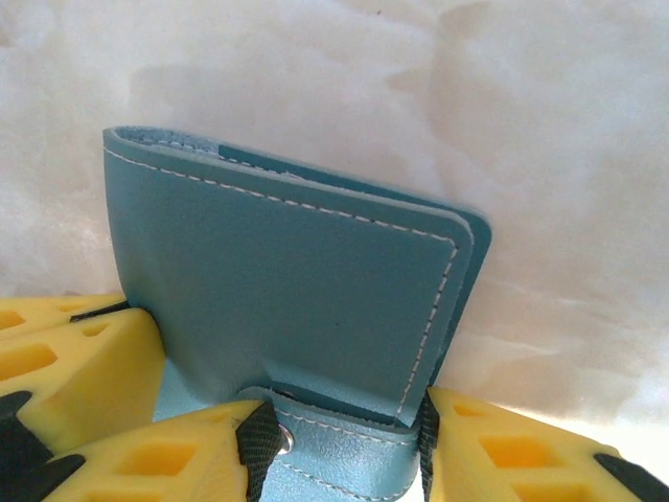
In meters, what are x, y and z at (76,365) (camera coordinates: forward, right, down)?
(0.072, -0.046, 0.019)

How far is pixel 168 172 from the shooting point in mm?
76

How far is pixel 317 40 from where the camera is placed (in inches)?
2.95

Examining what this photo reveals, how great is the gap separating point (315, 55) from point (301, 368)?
62 mm

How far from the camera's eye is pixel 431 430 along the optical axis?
8.0cm

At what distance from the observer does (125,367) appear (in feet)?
0.276

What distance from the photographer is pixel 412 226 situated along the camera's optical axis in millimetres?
68

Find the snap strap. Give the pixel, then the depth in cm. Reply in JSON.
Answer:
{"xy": [356, 460], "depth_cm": 9.1}

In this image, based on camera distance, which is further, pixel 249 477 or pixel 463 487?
pixel 249 477

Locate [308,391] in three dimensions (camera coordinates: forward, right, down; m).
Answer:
(0.088, -0.006, 0.029)

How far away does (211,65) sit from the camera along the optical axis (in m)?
0.082

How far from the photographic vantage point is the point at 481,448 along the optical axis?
6.5 centimetres

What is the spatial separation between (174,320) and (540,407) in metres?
0.085

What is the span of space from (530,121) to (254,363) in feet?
0.237

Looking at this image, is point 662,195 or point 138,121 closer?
point 662,195

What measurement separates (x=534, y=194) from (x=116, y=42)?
0.090m

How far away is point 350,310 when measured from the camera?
77 mm
